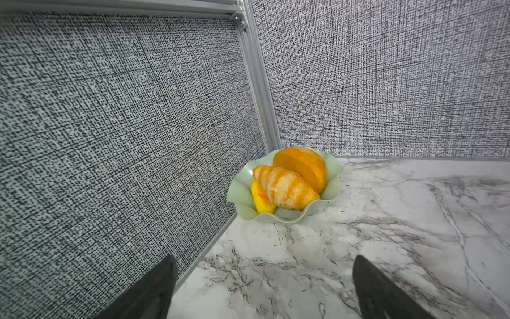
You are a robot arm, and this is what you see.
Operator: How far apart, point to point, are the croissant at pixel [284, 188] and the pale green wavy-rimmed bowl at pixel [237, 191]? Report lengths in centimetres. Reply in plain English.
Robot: Around 9.6 cm.
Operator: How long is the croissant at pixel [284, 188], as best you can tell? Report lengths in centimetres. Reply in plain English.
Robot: I'd guess 11.6 cm.
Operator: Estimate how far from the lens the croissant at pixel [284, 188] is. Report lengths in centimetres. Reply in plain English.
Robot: About 29.6 cm from the camera.
